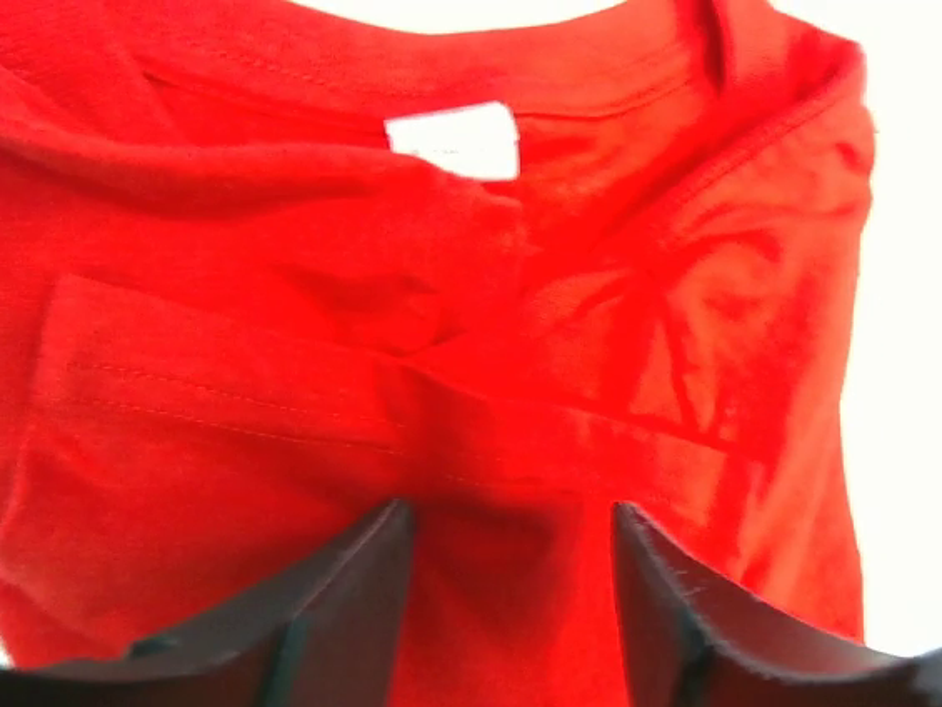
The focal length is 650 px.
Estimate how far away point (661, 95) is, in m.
0.160
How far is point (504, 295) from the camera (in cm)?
14.4
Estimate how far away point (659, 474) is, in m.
0.151
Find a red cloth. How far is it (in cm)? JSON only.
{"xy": [275, 325], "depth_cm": 13.1}
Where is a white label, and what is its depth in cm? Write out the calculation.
Position in the image: (472, 142)
Endpoints: (396, 151), (517, 139)
Span in pixels = √((517 - 396)² + (151 - 139)²) = 122 px
Physical span ≈ 2.7 cm
Distance from the camera = focal length · physical span / span in pixels = 650 · 2.7 / 122 = 14.4 cm
